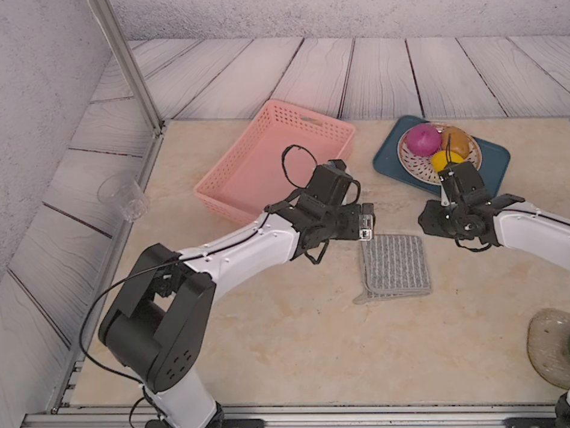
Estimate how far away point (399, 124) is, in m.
1.208
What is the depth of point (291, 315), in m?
0.894
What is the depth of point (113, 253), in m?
1.032
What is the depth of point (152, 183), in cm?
111.7
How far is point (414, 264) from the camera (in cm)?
93.8
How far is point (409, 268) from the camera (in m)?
0.934
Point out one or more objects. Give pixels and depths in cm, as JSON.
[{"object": "teal rectangular tray", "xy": [387, 160], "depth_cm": 114.3}, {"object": "purple onion", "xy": [421, 140], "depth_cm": 110.9}, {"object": "clear plastic cup", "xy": [124, 192], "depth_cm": 104.8}]
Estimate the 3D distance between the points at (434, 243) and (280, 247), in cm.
47.9
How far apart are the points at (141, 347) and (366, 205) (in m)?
0.453
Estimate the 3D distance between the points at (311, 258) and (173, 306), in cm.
30.0
